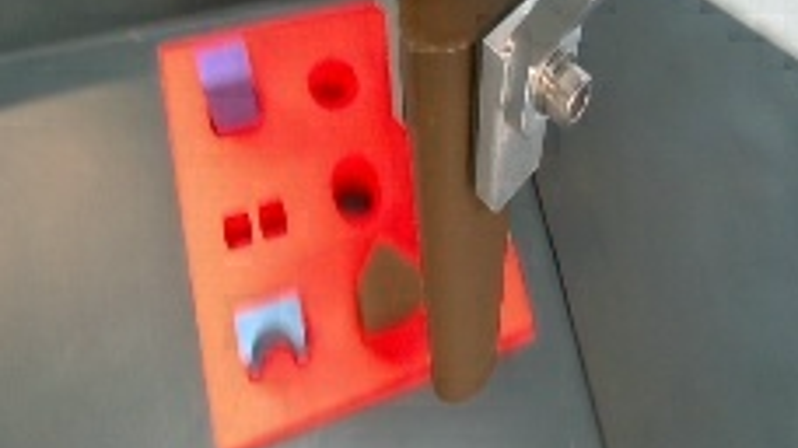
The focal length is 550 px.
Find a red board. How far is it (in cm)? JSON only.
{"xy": [271, 208], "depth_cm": 39.9}
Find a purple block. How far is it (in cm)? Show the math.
Location: (225, 71)
Edges: (204, 94), (255, 81)
Size in the image = √((255 − 204)² + (94 − 81)²) = 53 px
Actual size ≈ 3.3 cm
Depth = focal length × actual size / size in the image = 550 × 3.3 / 53 = 34.2 cm
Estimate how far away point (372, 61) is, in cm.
43.6
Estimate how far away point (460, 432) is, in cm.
43.1
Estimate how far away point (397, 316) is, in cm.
34.9
